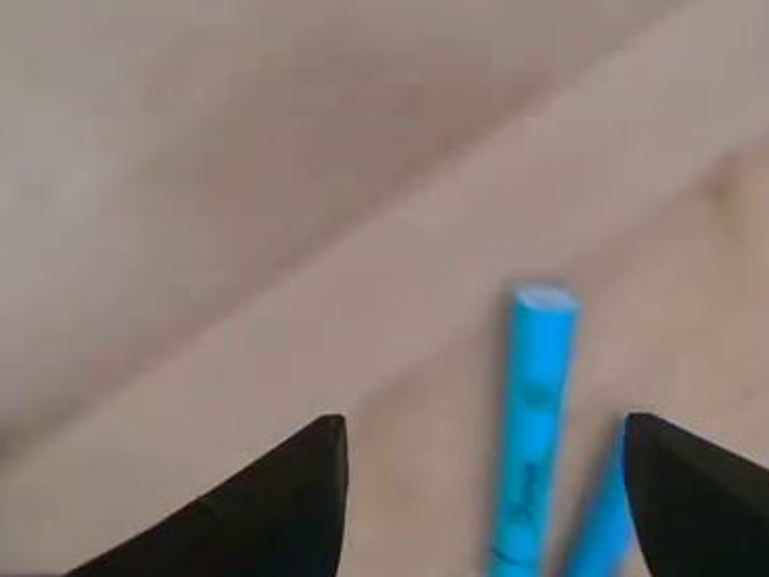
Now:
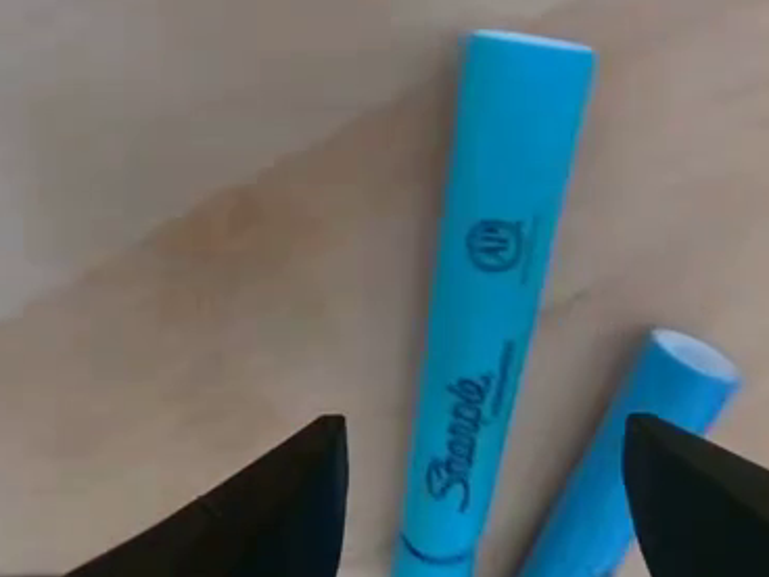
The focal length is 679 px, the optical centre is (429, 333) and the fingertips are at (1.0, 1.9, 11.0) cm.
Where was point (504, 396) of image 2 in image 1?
[547, 471]
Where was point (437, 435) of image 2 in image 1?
[517, 493]
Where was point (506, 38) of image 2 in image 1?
[532, 304]
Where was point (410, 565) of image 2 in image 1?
[503, 567]
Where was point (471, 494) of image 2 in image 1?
[534, 524]
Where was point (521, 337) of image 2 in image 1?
[554, 440]
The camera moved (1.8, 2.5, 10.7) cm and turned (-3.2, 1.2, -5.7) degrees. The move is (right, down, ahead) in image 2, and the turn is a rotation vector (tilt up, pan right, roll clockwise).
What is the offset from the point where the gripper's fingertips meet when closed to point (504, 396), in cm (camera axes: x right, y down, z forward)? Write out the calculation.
Same point in image 1: (547, 471)
Lens distortion: small
With the camera's turn undone = (547, 471) rotated by (3.2, -1.2, 5.7) degrees = (519, 442)
Shift in y = 442 − 396 = 46 px
Pixels from centre = 442 − 333 = 109 px
Depth = (focal length × move down − pixels from centre × move ahead) / shift = (679 × 2.5 − 109 × 10.7) / 46 = (1697.5 − 1166.3) / 46 = 531.2 / 46 = 11.5 cm
Right of the camera = (x − centre x) × depth / focal length = (504 − 429) × 11.5 / 679 = 1.3 cm
Down from the camera = (y − centre y) × depth / focal length = (396 − 333) × 11.5 / 679 = 1.1 cm
Offset = (right, down, depth) − fingertips = (1.3, 1.1, 11.5) − (1.0, 1.9, 11.0) = (0.3, -0.8, 0.5) cm
If I closed now, would that point be between the fingertips? maybe
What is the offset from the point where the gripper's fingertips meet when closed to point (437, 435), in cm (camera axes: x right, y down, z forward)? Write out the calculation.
Same point in image 1: (517, 493)
Lens distortion: too large to triangulate
Depth ≈ 12.2 cm
Right of the camera = (x − centre x) × depth / focal length = (437 − 429) × 12.2 / 679 = 0.1 cm
Down from the camera = (y − centre y) × depth / focal length = (435 − 333) × 12.2 / 679 = 1.8 cm
Offset = (right, down, depth) − fingertips = (0.1, 1.8, 12.2) − (1.0, 1.9, 11.0) = (-0.9, -0.1, 1.2) cm
If I closed now, would that point be between the fingertips? maybe
